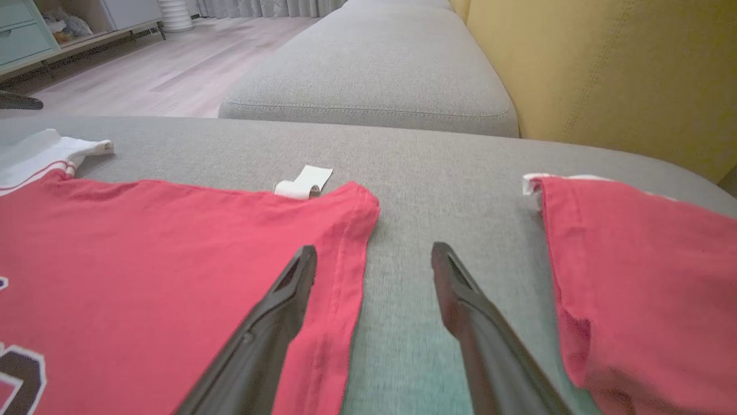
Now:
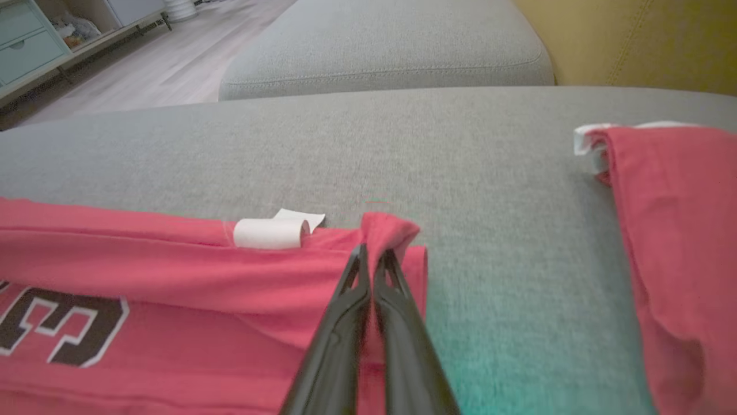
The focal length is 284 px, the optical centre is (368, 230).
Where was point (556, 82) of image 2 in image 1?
[520, 134]
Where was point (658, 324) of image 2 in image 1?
[566, 312]
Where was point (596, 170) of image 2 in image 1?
[538, 208]
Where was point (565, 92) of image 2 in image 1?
[523, 145]
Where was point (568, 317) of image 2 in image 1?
[509, 310]
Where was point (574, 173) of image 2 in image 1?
[522, 208]
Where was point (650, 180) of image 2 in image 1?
[567, 215]
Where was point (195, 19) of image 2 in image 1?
[190, 32]
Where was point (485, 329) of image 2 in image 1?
hidden
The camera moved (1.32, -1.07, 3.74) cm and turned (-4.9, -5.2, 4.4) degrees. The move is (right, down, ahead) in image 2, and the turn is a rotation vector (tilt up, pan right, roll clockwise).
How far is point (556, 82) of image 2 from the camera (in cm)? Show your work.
Same point in image 1: (520, 134)
Lens distortion: small
Corrected for the turn = (520, 134) rotated by (4.9, 5.2, -4.4) degrees = (552, 86)
Shift in x = 552 - 556 = -4 px, too small to triangulate
Depth by eye ~ 42.8 cm
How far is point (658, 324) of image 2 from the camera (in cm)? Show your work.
Same point in image 1: (566, 312)
Lens distortion: too large to triangulate
Depth by eye ~ 8.7 cm
